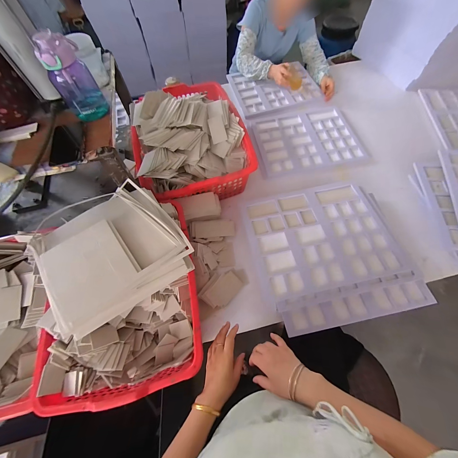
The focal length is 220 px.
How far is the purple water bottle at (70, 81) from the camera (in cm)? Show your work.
Opposite edges: (43, 30), (96, 120)
Actual size ≈ 24.9 cm
Apparent size = √((96 − 43)² + (120 − 30)²) = 104 px
Depth = focal length × actual size / apparent size = 220 × 24.9 / 104 = 52.7 cm
